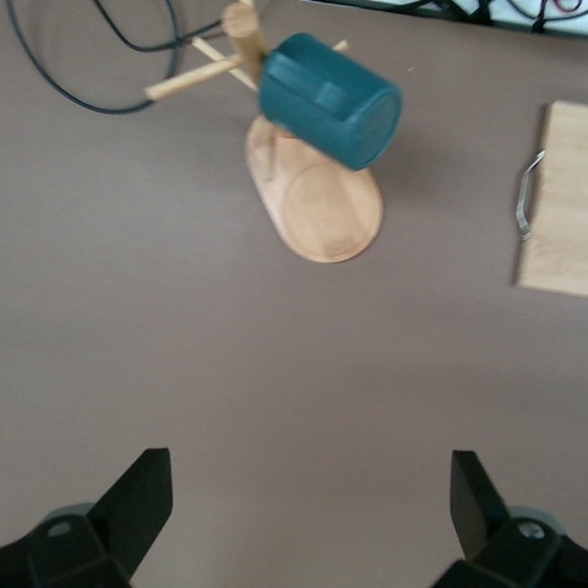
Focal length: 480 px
Q1. If a marble started at the bamboo cutting board at pixel 582,196 and rolled straight toward the left edge of the photo, would it cross the photo's centre line?
A1. yes

Q2. If the wrist turned the camera toward the bamboo cutting board at pixel 582,196, would it be turning right or left?
A2. right

